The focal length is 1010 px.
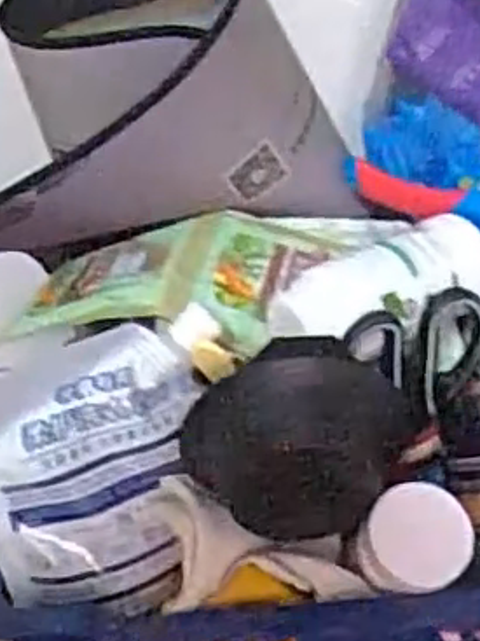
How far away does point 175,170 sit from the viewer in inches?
20.96

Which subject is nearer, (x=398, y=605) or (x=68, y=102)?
(x=398, y=605)

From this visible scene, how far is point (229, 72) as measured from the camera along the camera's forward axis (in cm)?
49.8

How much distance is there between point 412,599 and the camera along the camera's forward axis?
479 mm

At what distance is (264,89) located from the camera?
1.684ft

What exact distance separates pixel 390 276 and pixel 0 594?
242 mm

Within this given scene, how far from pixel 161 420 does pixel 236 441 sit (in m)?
0.045

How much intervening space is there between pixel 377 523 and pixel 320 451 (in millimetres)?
44

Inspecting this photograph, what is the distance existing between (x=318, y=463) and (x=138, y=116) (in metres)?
0.191

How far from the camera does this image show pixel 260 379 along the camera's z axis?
0.463 meters

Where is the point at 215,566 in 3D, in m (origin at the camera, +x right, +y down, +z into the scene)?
(-0.012, 0.117, 0.488)

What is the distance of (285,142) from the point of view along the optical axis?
1.790 ft

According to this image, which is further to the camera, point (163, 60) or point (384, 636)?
point (163, 60)

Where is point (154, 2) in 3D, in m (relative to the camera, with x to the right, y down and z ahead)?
(-0.047, -0.176, 0.558)

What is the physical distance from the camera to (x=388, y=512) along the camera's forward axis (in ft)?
1.579

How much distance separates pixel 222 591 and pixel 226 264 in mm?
167

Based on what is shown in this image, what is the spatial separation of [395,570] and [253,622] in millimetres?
72

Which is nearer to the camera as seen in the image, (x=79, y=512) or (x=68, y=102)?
(x=79, y=512)

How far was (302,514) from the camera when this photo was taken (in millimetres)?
493

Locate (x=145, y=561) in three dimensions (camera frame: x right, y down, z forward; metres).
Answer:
(-0.047, 0.120, 0.508)

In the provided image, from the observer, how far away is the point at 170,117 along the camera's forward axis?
506 millimetres
